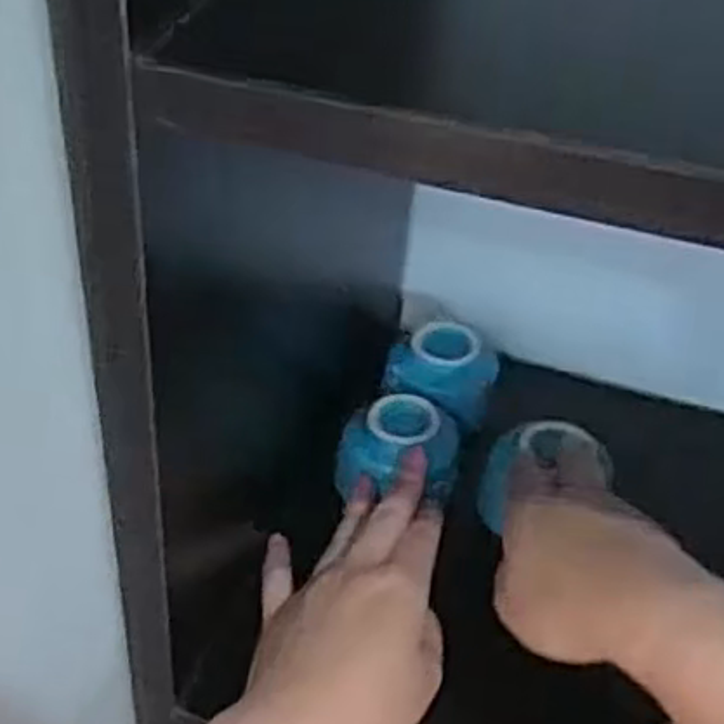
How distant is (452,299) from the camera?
67.7cm

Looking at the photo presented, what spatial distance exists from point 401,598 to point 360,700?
52 millimetres

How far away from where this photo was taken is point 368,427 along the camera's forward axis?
1.855 ft

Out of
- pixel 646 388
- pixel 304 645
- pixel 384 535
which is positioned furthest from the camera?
pixel 646 388

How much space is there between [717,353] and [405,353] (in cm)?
18.2

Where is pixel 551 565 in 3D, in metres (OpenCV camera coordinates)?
(0.066, 0.072, 0.394)

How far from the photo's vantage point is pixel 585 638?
1.246 ft

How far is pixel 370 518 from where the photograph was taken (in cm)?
51.6

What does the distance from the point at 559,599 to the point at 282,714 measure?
0.11 meters

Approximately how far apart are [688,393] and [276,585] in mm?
294

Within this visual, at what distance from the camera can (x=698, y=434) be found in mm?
781

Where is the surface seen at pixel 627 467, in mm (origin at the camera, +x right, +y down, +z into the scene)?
(184, 78, 807)

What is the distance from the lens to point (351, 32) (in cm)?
53.4

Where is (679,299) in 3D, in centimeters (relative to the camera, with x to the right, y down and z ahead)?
(17.5, -3.1, 66.5)

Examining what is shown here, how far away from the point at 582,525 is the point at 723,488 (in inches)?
15.29

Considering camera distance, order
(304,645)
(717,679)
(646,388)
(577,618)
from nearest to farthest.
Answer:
(717,679), (577,618), (304,645), (646,388)

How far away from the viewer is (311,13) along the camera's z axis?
52.1 cm

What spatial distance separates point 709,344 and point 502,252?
12.7cm

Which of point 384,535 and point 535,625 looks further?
point 384,535

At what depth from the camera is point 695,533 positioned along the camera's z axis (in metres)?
0.78

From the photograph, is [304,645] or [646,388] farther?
[646,388]

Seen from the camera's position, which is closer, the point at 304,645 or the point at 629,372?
the point at 304,645

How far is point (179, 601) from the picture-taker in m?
0.49
